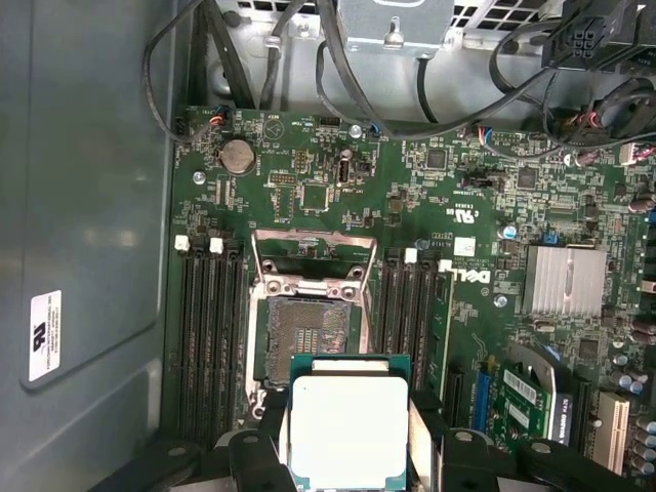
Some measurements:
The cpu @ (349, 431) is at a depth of 5.6in.
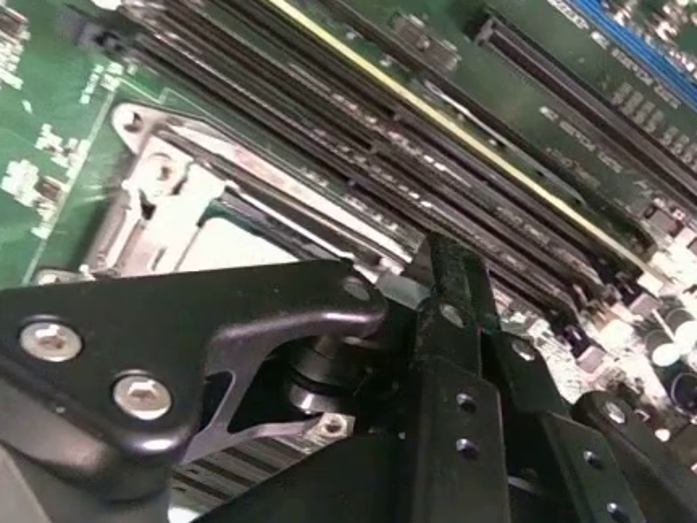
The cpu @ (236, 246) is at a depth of 6.9in.
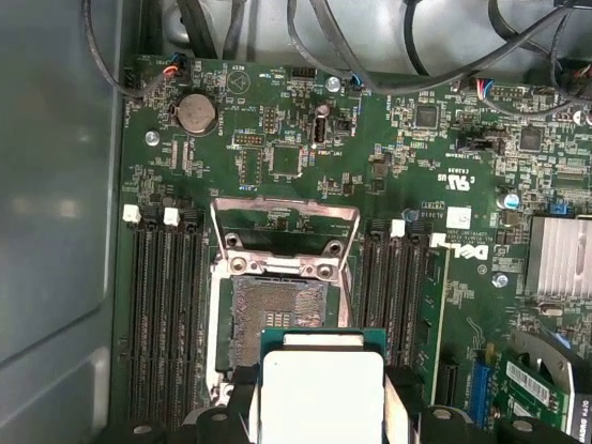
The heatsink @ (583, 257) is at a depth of 8.8in.
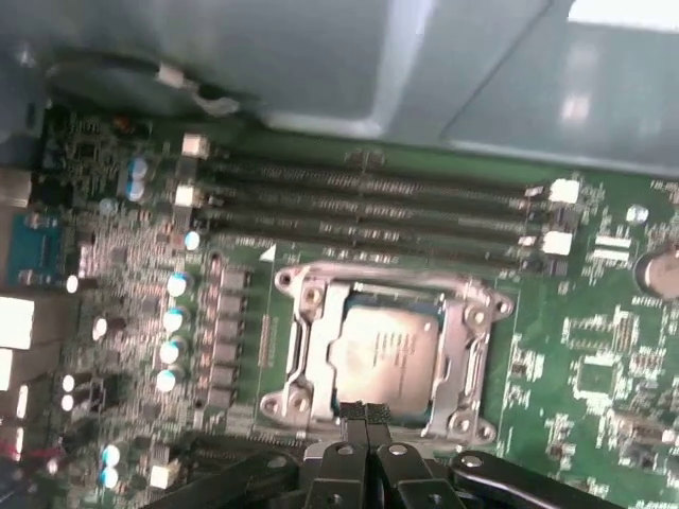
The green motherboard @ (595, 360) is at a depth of 7.2in.
